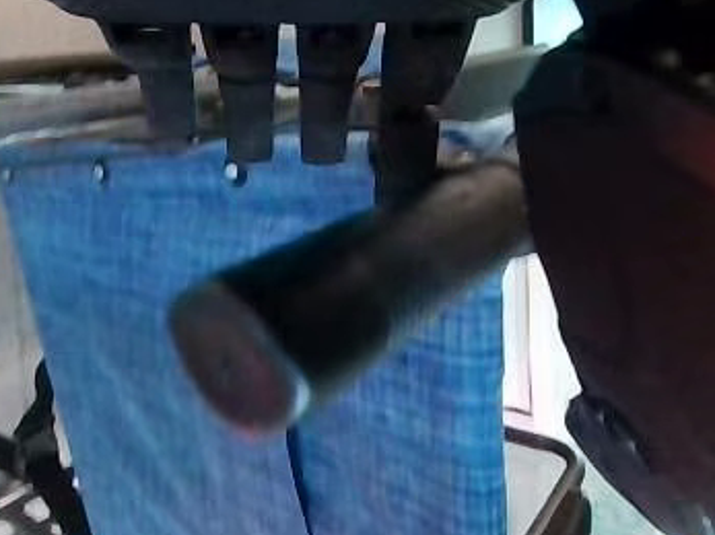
Input: distance from the spot at x=404, y=112 to the spot at x=89, y=334 in metres?
Output: 0.344 m
Input: Where along the depth axis is the spot at x=244, y=126, counting from the camera in metres?
Output: 0.150 m
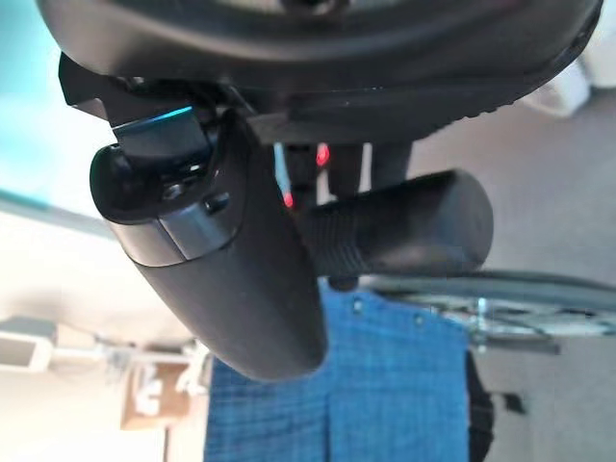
Input: distance from the spot at x=417, y=310 to the spot at x=261, y=321 in metres?
Output: 0.315 m
Input: Where along the depth axis is the spot at x=397, y=416, counting from the camera in metres?
Output: 0.274 m
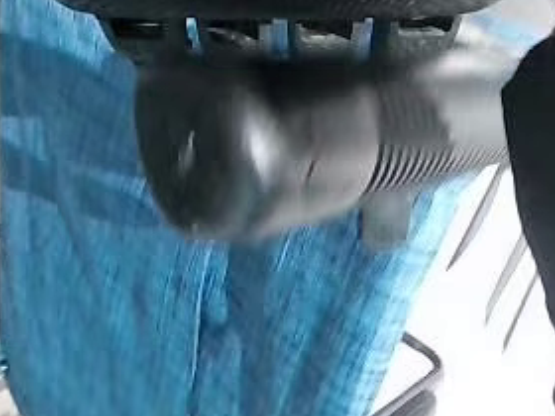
Input: distance from the spot at x=78, y=214 to the spot at x=268, y=222 in metres?
Output: 0.319 m
Input: Where along the depth axis is the spot at x=268, y=222, counting from the camera in metres?
Output: 0.088 m
